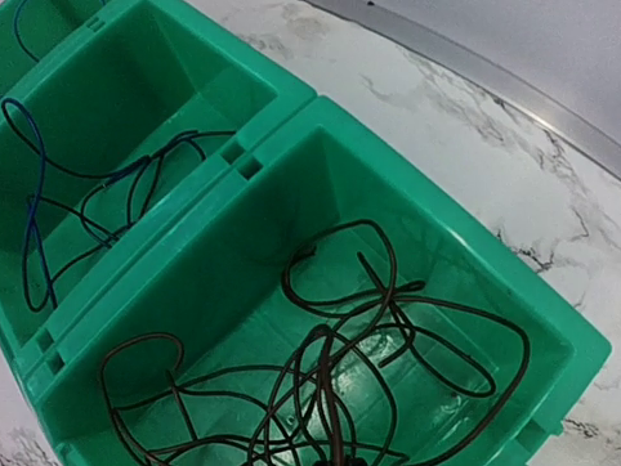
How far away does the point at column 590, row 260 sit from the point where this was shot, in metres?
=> 0.185 m
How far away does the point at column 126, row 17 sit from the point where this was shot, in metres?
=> 0.183 m
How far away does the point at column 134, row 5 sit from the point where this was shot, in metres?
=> 0.181 m
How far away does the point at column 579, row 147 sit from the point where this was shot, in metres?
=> 0.207 m
